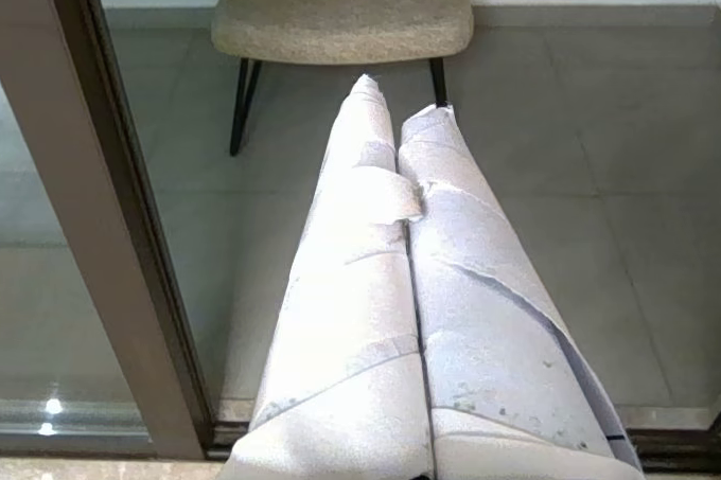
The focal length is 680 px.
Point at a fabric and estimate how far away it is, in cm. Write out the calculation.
Pixel: (321, 5)
Edges: (217, 5), (469, 0)
Span in pixels = sqrt((469 - 217)^2 + (5 - 0)^2) = 252 px
Real span: about 61.2 cm
Depth = focal length * real span / span in pixels = 680 * 61.2 / 252 = 165.1 cm
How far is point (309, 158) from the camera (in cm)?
182.7
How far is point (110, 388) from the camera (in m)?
1.119
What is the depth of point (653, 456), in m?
1.191
